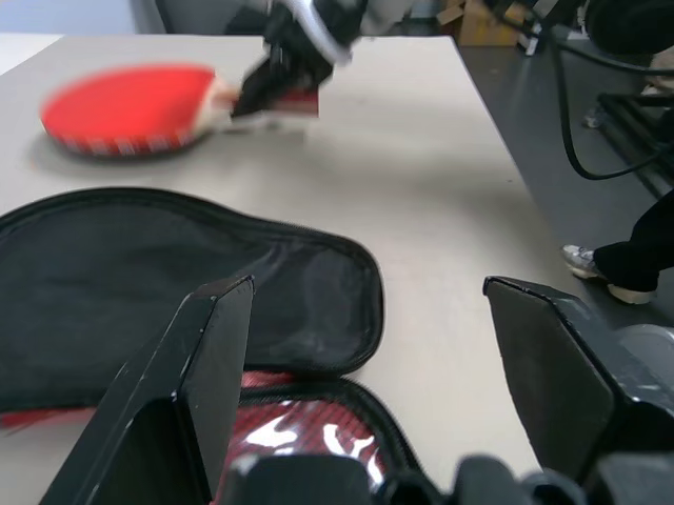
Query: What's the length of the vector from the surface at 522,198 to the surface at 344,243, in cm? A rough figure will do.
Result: approx. 16 centimetres
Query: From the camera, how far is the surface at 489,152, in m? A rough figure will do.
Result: approx. 0.39 metres
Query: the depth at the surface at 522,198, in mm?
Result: approx. 334 millimetres
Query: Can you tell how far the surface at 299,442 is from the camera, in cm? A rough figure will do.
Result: approx. 19 centimetres
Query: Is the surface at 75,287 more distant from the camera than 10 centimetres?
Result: yes
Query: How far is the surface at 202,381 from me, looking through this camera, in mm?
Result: approx. 65 millimetres
